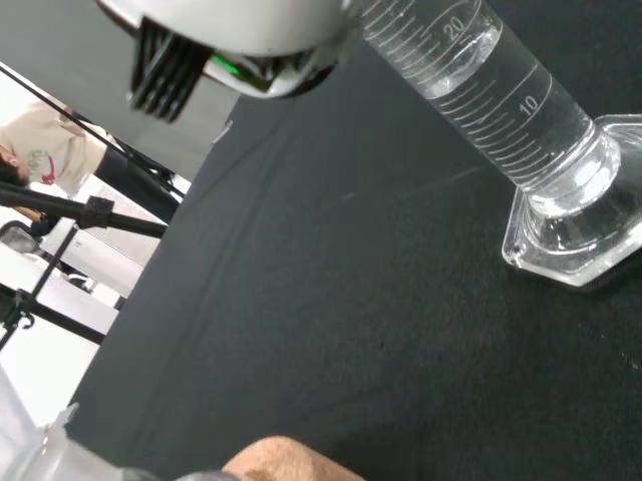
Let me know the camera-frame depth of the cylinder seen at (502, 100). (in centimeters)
15.6 cm
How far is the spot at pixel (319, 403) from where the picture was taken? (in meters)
0.234 m
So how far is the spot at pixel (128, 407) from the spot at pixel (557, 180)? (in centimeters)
34.1 cm
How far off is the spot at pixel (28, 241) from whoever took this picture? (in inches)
109.2 in
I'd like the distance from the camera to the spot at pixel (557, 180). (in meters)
0.170 m
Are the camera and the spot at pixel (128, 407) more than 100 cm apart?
No
